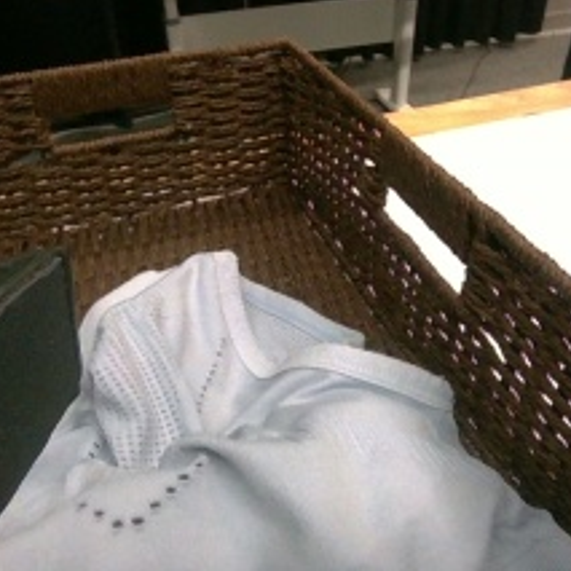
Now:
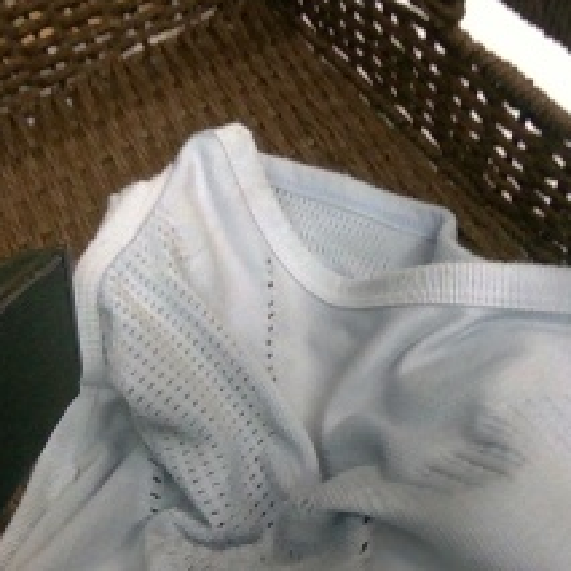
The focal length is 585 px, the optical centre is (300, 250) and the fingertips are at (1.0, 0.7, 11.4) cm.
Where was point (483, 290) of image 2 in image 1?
[344, 363]
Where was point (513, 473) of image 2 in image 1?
[303, 441]
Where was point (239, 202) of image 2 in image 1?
[215, 298]
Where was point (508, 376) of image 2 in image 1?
[335, 406]
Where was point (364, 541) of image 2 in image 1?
[200, 462]
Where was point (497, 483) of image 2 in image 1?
[291, 444]
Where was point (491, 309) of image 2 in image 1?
[347, 377]
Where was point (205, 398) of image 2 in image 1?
[143, 392]
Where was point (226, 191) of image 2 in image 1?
[208, 290]
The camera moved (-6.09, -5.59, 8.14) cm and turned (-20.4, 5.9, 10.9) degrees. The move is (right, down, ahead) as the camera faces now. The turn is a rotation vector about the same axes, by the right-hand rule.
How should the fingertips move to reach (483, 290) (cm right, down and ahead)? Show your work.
Same point in image 1: (344, 363)
Lens distortion: small
With the camera's turn undone = (344, 363) rotated by (20.4, -5.9, -10.9) degrees = (284, 149)
Parallax in x = 284 - 483 = -199 px
Pixels from centre = 284 - 300 = -16 px
Depth = (focal length · move right - pixels from centre · move ahead) / parallax = (585 · (-6.09) - (-16) · 8.14) / (-199) = (-3562.65 - (-130.24)) / (-199) = -3432.41 / (-199) = 17.2 cm
Right of the camera = (x - centre x) · depth / focal length = (483 - 300) · 17.2 / 585 = 5.4 cm
Down from the camera = (y - centre y) · depth / focal length = (290 - 250) · 17.2 / 585 = 1.2 cm
Offset = (right, down, depth) - fingertips = (5.4, 1.2, 17.2) - (1.0, 0.7, 11.4) = (4.4, 0.5, 5.8) cm
If I closed now, would that point be between the fingertips? no
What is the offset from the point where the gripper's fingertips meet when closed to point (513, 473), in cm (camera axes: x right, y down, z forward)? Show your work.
Same point in image 1: (303, 441)
Lens distortion: small
With the camera's turn undone = (303, 441) rotated by (20.4, -5.9, -10.9) degrees = (259, 229)
Parallax in x = 259 - 513 = -254 px
Pixels from centre = 259 - 300 = -41 px
Depth = (focal length · move right - pixels from centre · move ahead) / parallax = (585 · (-6.09) - (-41) · 8.14) / (-254) = (-3562.65 - (-333.74)) / (-254) = -3228.91 / (-254) = 12.7 cm
Right of the camera = (x - centre x) · depth / focal length = (513 - 300) · 12.7 / 585 = 4.6 cm
Down from the camera = (y - centre y) · depth / focal length = (473 - 250) · 12.7 / 585 = 4.8 cm
Offset = (right, down, depth) - fingertips = (4.6, 4.8, 12.7) - (1.0, 0.7, 11.4) = (3.6, 4.1, 1.3) cm
If I closed now, would that point be between the fingertips? no
